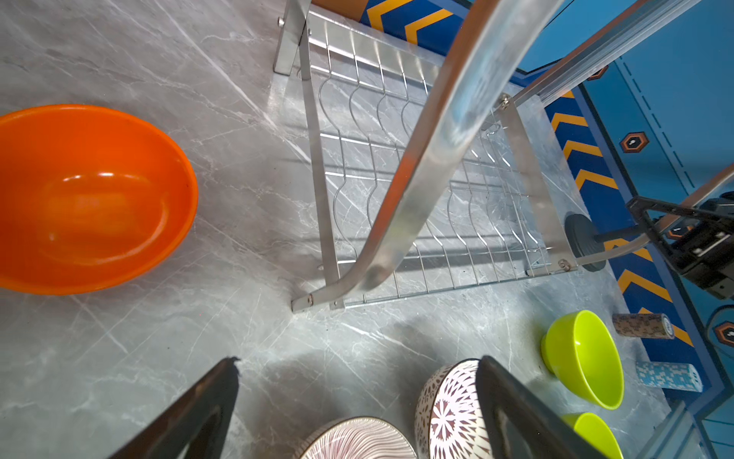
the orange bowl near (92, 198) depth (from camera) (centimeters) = 18
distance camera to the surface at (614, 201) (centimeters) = 61
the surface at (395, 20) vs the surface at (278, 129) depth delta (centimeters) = 18
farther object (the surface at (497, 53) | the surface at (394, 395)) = surface at (394, 395)
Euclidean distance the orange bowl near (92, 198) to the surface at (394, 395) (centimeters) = 29
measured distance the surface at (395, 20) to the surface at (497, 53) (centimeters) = 50
